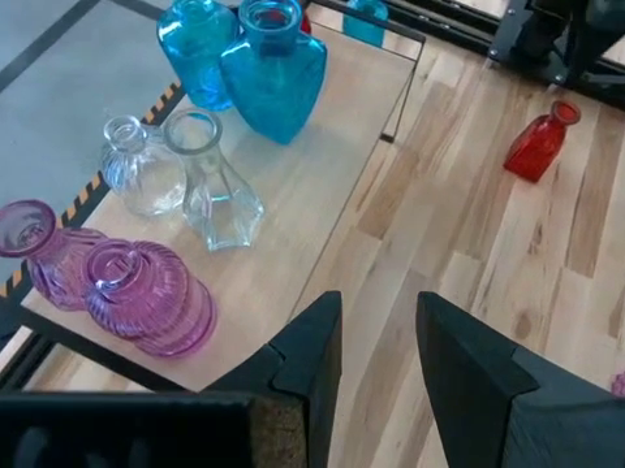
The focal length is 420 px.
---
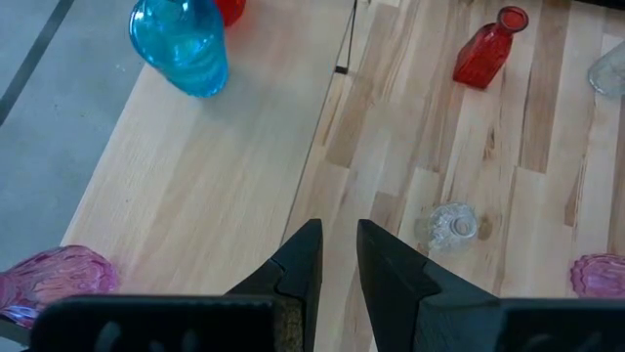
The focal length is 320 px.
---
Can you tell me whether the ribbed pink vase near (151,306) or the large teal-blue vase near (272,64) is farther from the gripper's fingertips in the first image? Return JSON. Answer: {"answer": "large teal-blue vase"}
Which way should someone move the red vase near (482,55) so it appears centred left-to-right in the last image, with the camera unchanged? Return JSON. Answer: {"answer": "left"}
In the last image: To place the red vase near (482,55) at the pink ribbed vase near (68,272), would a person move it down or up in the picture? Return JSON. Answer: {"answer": "down"}
